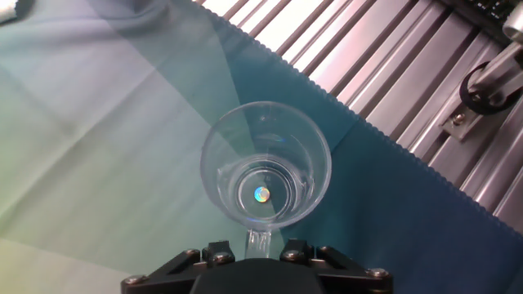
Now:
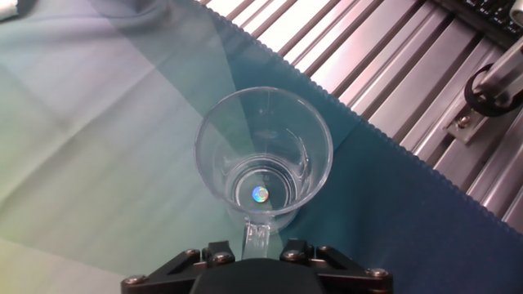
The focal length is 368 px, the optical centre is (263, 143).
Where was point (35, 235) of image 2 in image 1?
[47, 238]
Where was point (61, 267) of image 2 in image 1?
[74, 268]
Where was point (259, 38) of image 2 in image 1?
[257, 37]
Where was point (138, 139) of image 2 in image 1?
[142, 142]
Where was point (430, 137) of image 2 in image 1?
[426, 134]
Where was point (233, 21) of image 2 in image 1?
[230, 21]
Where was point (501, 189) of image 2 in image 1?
[493, 183]
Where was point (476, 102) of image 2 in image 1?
[470, 101]
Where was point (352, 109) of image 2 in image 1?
[351, 106]
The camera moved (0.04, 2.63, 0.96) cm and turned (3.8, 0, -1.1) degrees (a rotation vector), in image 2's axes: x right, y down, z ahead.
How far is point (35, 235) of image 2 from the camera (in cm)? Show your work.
Match in image 1: (47, 238)
Lens distortion: small
With the camera's turn undone = (47, 238) rotated by (-3.8, 0, 1.1) degrees = (41, 260)
Parallax in y = 260 - 235 = 25 px
Pixels from centre = 260 - 143 = 117 px
Depth = (focal length · move down - pixels from centre · move ahead) / parallax = (368 · 2.63 - 117 · 0.96) / 25 = (967.84 - 112.32) / 25 = 855.52 / 25 = 34.2 cm
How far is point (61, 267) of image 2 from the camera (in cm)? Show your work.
Match in image 1: (74, 268)
Lens distortion: small
With the camera's turn undone = (74, 268) rotated by (-3.8, 0, 1.1) degrees = (67, 292)
Parallax in y = 292 - 267 = 25 px
Pixels from centre = 292 - 143 = 149 px
Depth = (focal length · move down - pixels from centre · move ahead) / parallax = (368 · 2.63 - 149 · 0.96) / 25 = (967.84 - 143.04) / 25 = 824.8 / 25 = 33.0 cm
